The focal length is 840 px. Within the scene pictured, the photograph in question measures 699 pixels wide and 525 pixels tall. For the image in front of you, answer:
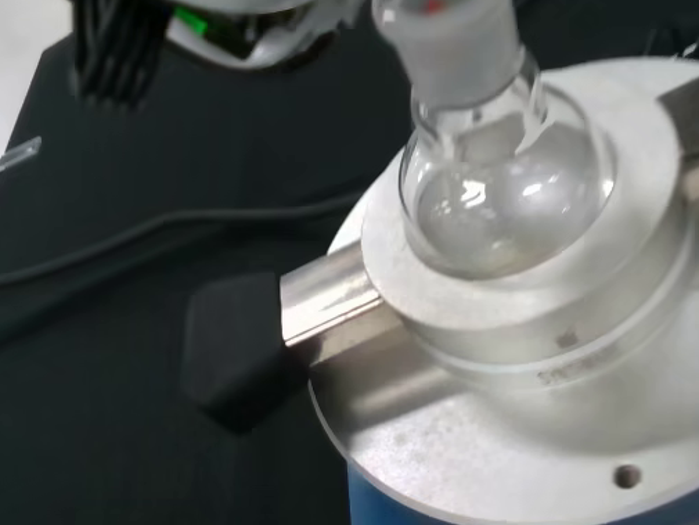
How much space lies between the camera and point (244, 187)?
0.481 metres

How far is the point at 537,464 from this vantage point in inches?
7.42

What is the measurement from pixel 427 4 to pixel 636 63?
0.094 meters

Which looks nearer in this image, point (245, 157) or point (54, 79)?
point (245, 157)

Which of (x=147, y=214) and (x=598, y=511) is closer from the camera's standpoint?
(x=598, y=511)

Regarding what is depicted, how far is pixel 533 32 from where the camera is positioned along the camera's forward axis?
43.9cm

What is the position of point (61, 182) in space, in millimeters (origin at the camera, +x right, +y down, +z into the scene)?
(-200, -56, 591)

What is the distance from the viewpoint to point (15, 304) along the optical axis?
516 mm

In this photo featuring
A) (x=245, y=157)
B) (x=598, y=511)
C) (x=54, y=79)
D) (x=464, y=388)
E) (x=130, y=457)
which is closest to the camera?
(x=598, y=511)

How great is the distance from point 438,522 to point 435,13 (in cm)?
11.6

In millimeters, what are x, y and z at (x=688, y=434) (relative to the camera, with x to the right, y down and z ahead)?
(70, 36, 176)

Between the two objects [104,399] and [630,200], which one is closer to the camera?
[630,200]

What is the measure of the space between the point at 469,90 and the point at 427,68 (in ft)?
0.034

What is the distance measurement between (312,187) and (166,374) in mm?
123

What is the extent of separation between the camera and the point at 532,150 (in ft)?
0.614

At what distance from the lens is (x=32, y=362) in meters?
0.472

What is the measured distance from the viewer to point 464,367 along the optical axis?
0.667 ft

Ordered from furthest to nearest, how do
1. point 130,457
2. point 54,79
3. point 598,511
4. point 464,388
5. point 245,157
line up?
point 54,79 > point 245,157 > point 130,457 > point 464,388 > point 598,511

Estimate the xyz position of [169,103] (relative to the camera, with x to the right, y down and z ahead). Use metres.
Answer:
(-0.124, -0.110, 0.585)

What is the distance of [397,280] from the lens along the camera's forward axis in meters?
0.202

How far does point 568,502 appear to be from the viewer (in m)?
0.181

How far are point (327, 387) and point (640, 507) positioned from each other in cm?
8.8

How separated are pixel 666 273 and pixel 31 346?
39.0 cm
